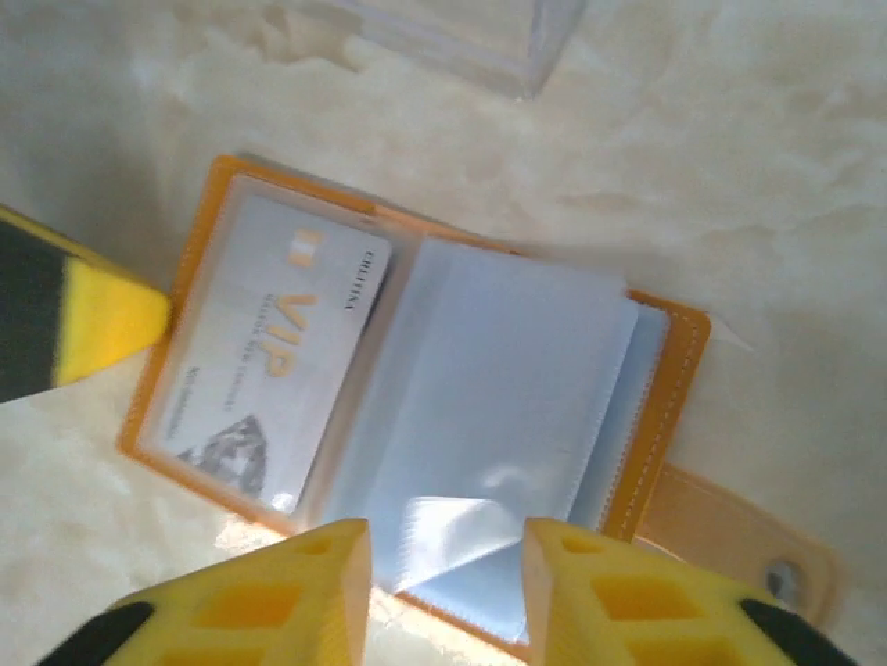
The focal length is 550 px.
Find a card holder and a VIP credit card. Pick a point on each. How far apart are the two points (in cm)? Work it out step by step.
Card holder: at (635, 465), depth: about 14.2 cm
VIP credit card: at (264, 346), depth: about 16.5 cm
Offset across the image: about 10.9 cm
Depth offset = 16.5 - 14.2 = 2.3 cm
Straight-line distance = sqrt(offset across the image^2 + depth offset^2) = sqrt(10.9^2 + 2.3^2) = 11.1 cm
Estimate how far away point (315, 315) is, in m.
0.162
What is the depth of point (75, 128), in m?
0.201
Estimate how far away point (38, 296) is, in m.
0.133
